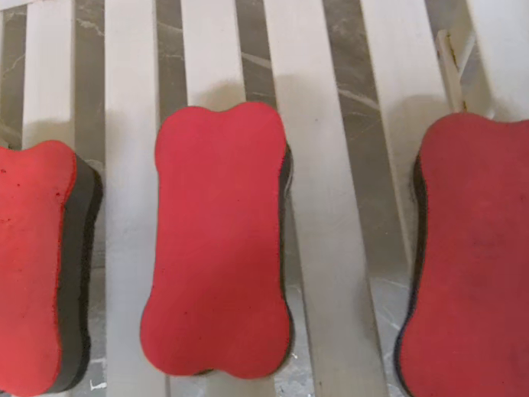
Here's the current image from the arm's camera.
Q1. Please tell me how long the red eraser at column 219, row 320 is. Tell me briefly.
A1. 66 millimetres or so.

